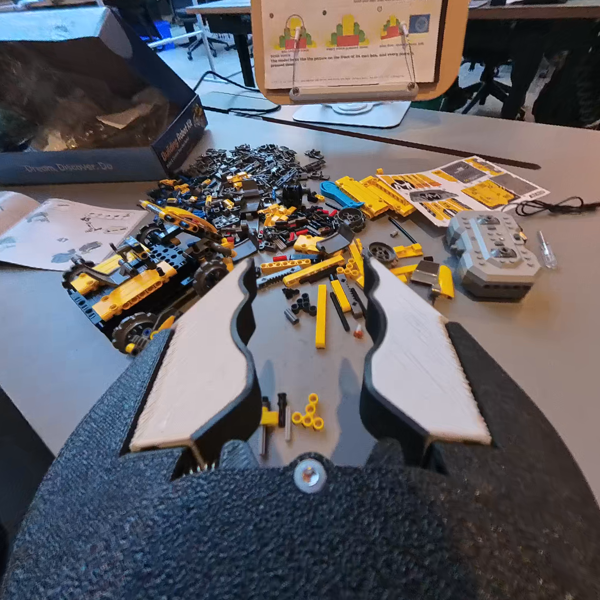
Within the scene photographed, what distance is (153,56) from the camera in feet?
1.450

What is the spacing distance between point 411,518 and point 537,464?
0.031m

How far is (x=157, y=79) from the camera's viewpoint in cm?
45.9

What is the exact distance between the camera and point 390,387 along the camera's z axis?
0.238 feet

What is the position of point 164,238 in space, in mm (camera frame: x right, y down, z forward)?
(-146, -69, 322)

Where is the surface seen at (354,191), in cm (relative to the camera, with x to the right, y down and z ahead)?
(7.4, -14.7, 38.0)

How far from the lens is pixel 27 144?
510 mm

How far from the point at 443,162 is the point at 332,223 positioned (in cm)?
23.1

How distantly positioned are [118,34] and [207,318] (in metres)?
0.489

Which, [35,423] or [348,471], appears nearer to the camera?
[348,471]

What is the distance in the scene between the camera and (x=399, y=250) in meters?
0.314

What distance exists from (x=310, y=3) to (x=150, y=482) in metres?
0.642

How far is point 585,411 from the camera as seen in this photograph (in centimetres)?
20.0

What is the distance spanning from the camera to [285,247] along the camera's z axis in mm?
343

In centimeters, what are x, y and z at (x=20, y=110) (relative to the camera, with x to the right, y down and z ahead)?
(-44.8, -30.7, 47.9)

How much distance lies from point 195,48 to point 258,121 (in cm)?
538.9

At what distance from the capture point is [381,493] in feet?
0.164

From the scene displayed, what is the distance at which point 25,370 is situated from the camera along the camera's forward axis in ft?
0.912

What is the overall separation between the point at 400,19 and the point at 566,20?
1320 millimetres
